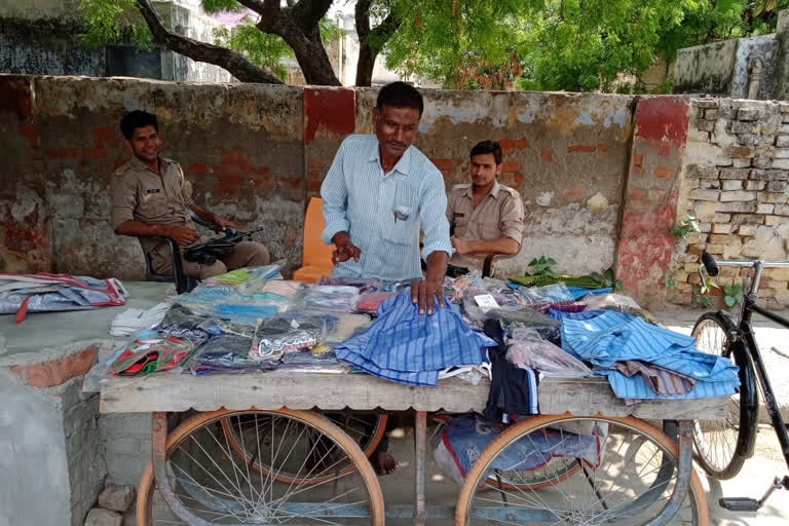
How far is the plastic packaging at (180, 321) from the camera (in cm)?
216.2
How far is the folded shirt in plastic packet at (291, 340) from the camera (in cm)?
207.6
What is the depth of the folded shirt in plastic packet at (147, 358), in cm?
197.7
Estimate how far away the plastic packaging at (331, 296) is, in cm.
254.7
